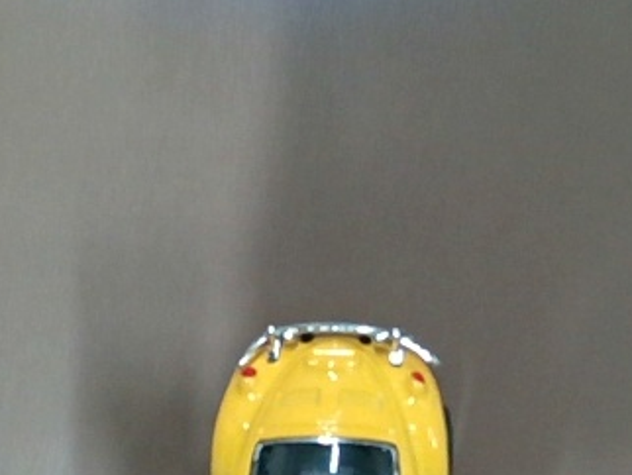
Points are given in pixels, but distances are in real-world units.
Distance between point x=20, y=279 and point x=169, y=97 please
47 millimeters.
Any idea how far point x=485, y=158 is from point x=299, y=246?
42 millimeters.
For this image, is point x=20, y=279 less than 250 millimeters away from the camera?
Yes.
